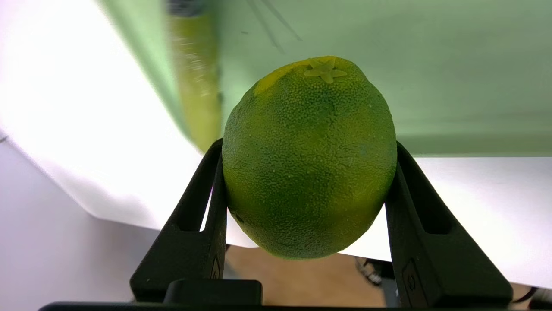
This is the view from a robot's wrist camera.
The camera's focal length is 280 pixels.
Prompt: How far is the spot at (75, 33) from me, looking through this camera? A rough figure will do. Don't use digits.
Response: twenty-three centimetres

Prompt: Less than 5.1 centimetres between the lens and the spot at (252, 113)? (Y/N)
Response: N

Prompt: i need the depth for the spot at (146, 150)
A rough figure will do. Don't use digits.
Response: thirty-one centimetres

